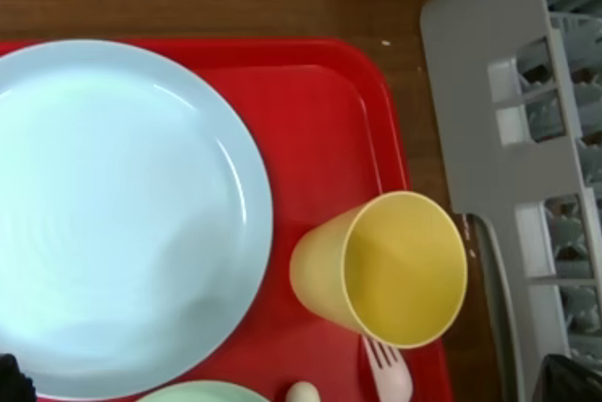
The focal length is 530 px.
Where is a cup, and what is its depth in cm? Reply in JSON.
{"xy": [377, 261], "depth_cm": 31.7}
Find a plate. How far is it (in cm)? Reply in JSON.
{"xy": [83, 201], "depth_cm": 28.4}
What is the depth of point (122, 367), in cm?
27.5
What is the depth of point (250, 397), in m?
0.270
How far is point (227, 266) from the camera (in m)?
0.305
